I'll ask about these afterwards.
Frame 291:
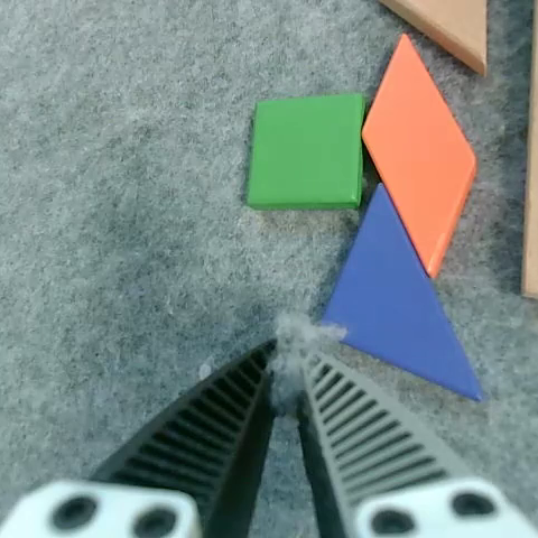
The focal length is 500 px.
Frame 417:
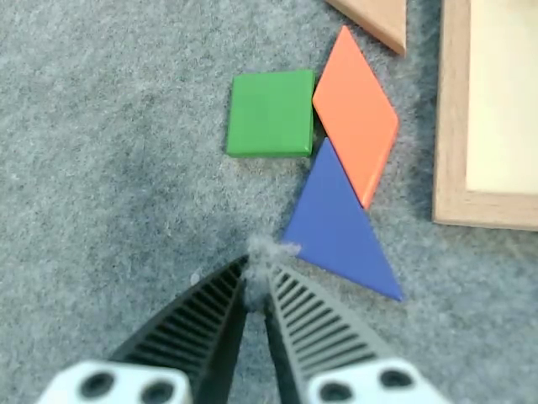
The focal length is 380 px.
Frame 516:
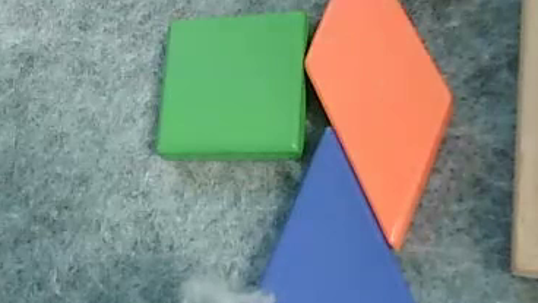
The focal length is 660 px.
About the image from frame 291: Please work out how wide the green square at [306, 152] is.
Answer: The width across the green square at [306, 152] works out to 37 mm.
